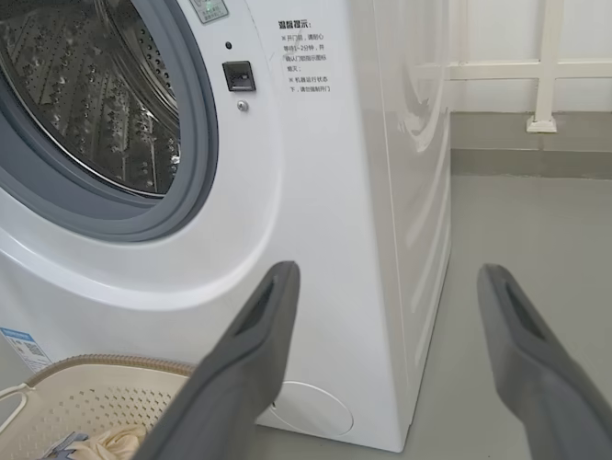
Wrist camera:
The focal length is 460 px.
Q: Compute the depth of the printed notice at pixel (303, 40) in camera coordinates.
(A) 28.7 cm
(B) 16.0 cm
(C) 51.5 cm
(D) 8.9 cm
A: (A) 28.7 cm
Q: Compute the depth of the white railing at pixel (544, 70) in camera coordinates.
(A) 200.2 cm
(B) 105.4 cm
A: (B) 105.4 cm
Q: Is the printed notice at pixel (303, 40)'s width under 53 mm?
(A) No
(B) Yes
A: (B) Yes
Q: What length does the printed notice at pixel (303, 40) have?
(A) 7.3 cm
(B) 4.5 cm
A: (B) 4.5 cm
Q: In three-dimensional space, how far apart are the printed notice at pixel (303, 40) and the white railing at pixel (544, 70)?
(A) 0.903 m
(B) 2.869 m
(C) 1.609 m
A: (A) 0.903 m
